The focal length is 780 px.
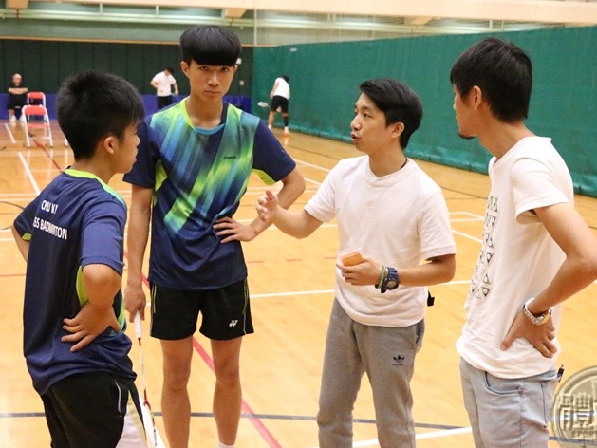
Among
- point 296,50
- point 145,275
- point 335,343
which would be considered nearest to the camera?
point 335,343

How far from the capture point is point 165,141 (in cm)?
274

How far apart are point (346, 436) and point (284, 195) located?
932mm

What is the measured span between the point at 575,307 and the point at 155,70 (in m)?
20.9

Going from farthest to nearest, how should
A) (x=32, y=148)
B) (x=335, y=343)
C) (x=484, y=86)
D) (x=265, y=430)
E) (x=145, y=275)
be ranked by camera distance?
(x=32, y=148)
(x=145, y=275)
(x=265, y=430)
(x=335, y=343)
(x=484, y=86)

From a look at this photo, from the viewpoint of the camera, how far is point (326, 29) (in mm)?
22002

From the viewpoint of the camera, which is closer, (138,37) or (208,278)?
(208,278)

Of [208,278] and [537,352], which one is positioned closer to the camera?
[537,352]

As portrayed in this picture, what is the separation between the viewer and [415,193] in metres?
2.48

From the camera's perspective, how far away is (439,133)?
13814 millimetres

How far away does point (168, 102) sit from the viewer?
19.8 metres

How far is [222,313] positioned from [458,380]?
6.18ft

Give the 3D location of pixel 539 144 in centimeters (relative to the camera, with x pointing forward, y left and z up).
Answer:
(187, -58, 19)

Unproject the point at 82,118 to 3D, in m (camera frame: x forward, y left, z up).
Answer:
(2.04, 0.57, 0.28)

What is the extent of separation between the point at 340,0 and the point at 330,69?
13.1 feet

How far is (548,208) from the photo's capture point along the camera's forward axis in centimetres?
176

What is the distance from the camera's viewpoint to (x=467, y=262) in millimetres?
6908

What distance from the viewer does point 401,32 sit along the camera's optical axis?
21.9m

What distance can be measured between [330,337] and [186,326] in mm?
542

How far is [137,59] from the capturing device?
80.6 ft

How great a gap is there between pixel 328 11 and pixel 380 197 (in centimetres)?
1996

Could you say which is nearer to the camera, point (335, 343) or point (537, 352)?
point (537, 352)

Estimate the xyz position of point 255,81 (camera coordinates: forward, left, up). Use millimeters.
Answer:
(24417, 1345, 4493)
